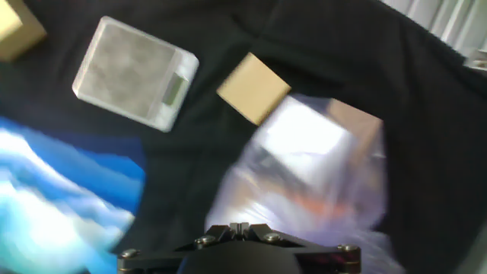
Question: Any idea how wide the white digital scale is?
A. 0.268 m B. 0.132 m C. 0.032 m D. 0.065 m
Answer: B

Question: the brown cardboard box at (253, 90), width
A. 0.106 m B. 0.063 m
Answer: B

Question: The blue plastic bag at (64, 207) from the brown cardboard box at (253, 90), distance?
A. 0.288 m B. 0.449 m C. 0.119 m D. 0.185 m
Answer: A

